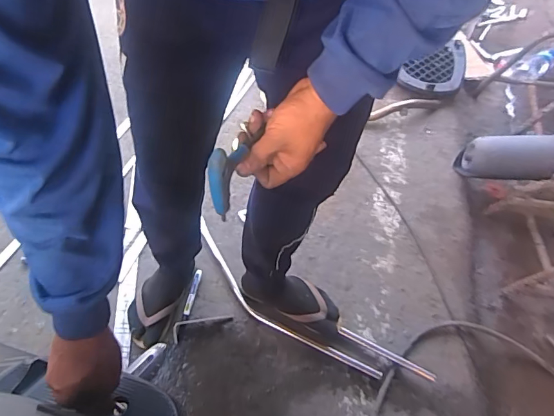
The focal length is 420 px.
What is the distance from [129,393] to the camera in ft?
1.524

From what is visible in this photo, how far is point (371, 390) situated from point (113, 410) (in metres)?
0.622

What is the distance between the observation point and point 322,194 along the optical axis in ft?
2.377

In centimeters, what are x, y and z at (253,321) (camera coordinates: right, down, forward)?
(-6.2, 26.5, 98.3)

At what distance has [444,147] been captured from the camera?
1426 mm

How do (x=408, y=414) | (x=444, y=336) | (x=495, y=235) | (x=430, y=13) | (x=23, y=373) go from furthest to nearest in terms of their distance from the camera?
(x=495, y=235) → (x=444, y=336) → (x=408, y=414) → (x=23, y=373) → (x=430, y=13)

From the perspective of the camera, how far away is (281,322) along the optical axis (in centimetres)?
96.6

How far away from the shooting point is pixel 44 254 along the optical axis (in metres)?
0.337

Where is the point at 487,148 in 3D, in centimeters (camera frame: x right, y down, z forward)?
(59.4, -17.5, 131.4)

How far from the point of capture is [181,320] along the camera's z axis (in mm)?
932

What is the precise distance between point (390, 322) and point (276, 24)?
78.7cm

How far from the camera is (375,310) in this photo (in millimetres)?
1038

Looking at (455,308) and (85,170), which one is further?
(455,308)

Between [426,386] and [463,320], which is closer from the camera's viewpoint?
[426,386]

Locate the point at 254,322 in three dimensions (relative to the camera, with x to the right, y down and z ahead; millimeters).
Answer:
(-61, 268, 983)

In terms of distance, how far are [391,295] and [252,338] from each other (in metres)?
0.357

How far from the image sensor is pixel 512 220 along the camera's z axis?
1388 mm

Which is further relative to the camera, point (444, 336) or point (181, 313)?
point (444, 336)

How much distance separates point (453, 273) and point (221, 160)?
94.6 cm

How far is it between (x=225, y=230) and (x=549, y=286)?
0.831 meters

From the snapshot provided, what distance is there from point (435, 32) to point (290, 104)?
14.0 cm

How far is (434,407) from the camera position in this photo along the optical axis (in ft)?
3.054

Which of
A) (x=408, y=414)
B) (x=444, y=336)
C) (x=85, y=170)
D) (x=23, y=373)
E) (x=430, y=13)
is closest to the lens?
(x=85, y=170)
